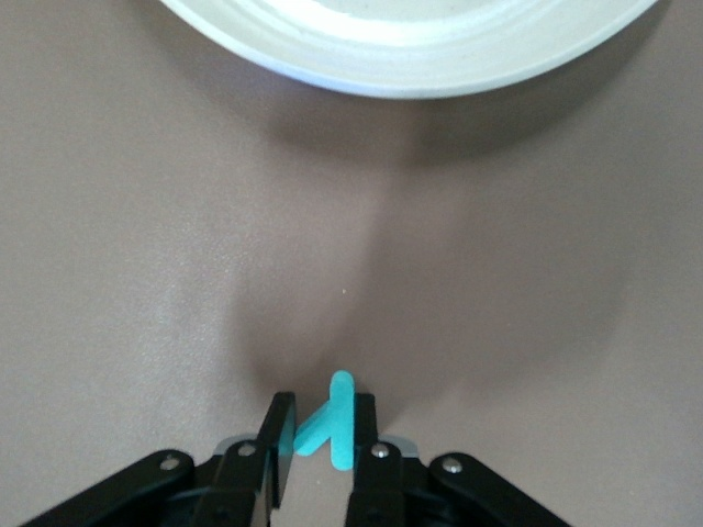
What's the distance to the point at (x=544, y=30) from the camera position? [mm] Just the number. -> 123
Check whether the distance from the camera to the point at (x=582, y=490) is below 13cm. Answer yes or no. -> No.
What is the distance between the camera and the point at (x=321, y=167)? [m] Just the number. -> 0.144
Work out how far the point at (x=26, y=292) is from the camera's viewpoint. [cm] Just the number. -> 14.9
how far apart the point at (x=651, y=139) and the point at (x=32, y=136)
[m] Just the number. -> 0.210
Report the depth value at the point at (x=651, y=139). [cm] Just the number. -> 14.4
